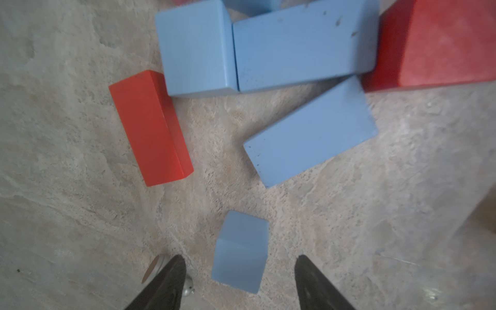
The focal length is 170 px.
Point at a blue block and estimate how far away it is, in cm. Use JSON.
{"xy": [333, 123], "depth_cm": 8.3}
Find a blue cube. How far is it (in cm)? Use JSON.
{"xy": [241, 247], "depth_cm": 9.4}
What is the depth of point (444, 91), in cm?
8.3
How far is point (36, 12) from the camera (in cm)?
10.8
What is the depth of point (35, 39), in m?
0.11
